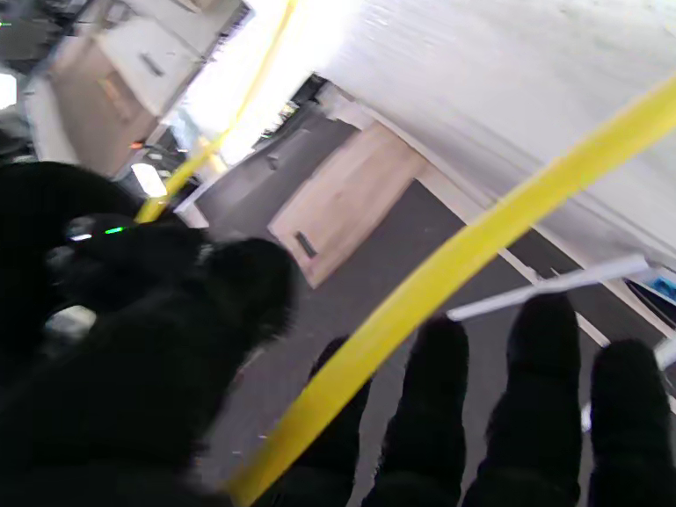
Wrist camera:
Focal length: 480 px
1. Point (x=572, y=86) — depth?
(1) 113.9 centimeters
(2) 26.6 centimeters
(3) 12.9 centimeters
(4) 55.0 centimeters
2
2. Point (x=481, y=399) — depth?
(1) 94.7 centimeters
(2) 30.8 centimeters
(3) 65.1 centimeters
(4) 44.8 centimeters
3
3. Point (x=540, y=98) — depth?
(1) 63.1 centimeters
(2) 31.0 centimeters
2
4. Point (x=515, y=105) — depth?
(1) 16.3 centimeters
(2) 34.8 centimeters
2
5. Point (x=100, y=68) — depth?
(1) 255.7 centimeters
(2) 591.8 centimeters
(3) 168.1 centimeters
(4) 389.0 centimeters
1
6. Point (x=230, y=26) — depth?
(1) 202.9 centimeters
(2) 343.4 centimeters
1
